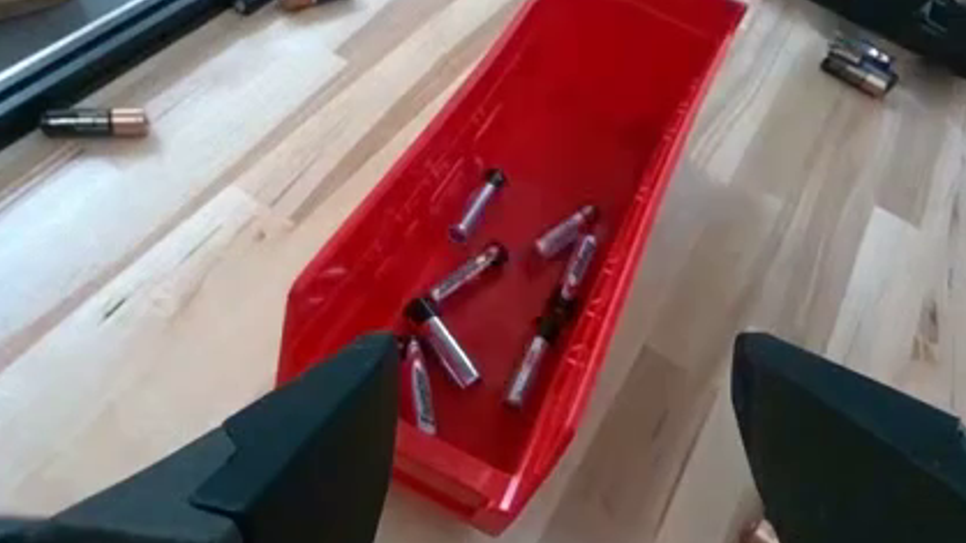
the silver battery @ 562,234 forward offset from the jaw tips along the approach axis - 27.3 cm
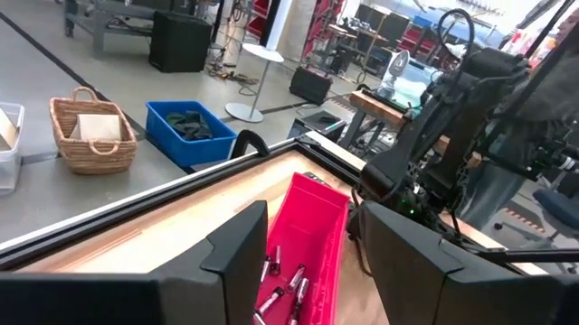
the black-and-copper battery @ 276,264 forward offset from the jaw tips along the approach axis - 26.2 cm
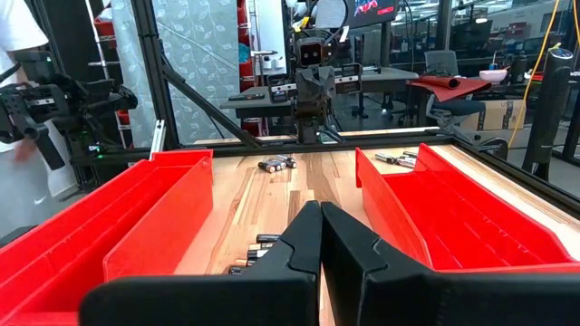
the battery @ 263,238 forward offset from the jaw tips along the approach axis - 23.9 cm
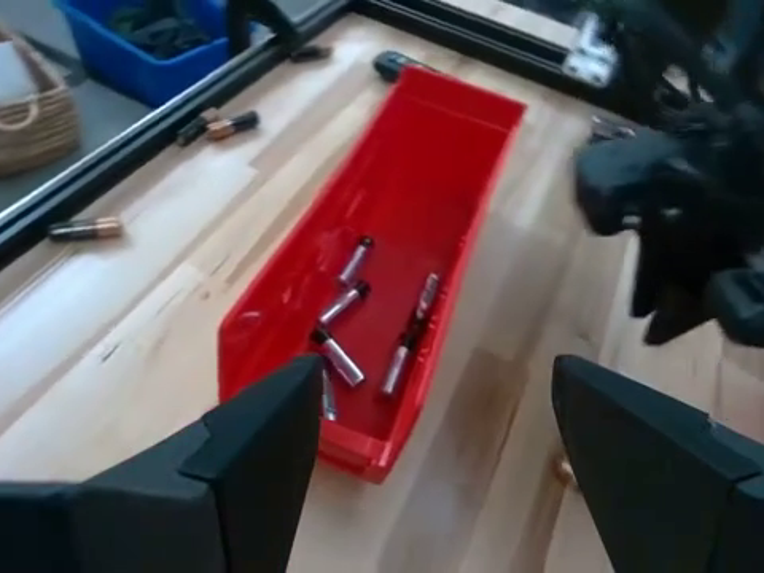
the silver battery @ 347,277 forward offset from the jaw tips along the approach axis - 26.8 cm
